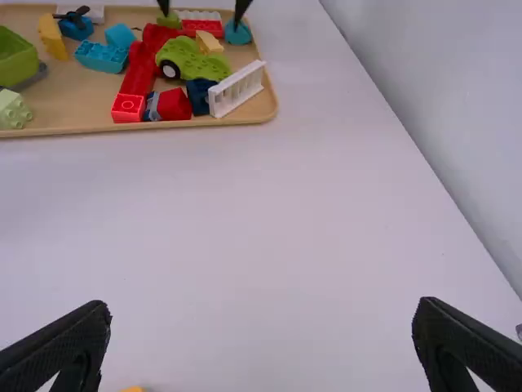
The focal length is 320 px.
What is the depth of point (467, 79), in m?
0.389
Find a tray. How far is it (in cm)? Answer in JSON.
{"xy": [69, 102], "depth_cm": 39.3}
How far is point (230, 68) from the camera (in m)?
0.438
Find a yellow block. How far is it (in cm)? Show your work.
Position in the image: (209, 44)
Opposite edges: (196, 42), (218, 42)
Size in the image = 218 − 196 = 22 px
Actual size ≈ 3.1 cm
Distance = focal length × actual size / size in the image = 320 × 3.1 / 22 = 45.1 cm
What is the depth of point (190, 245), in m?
0.317
